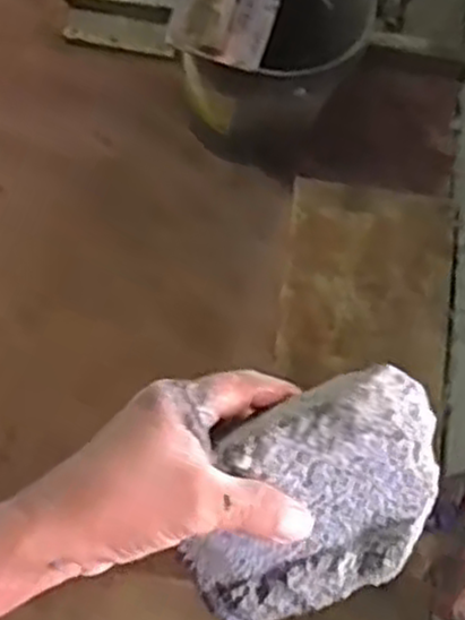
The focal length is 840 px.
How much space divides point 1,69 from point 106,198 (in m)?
0.375

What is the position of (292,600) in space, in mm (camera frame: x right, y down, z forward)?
(29, 143, 419)

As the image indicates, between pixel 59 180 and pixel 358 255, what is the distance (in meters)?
0.557

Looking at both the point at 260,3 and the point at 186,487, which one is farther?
the point at 260,3

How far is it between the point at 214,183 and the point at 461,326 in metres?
0.497

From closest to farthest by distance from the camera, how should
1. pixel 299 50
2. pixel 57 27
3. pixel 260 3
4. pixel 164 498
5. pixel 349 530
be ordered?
pixel 164 498 < pixel 349 530 < pixel 260 3 < pixel 299 50 < pixel 57 27

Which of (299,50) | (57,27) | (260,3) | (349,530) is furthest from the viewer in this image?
(57,27)

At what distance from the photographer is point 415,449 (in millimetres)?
411

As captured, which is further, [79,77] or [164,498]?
[79,77]

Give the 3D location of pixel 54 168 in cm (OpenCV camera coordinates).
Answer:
(-30.5, -24.4, 141.9)

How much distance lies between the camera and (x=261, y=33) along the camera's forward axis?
4.207 ft

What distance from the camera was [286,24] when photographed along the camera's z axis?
1.426 m

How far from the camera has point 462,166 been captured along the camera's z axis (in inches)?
63.39

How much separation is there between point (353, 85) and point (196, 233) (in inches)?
16.06

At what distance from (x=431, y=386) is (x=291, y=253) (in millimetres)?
331

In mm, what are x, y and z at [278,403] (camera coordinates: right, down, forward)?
(23, 47, 426)

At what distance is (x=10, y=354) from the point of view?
138.1 cm

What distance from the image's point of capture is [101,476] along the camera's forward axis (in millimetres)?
383

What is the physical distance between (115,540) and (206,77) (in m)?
1.125

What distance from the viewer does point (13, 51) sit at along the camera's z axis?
62.12 inches

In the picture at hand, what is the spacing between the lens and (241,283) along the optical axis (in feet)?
4.829

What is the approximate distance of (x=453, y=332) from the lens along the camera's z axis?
1.500 m
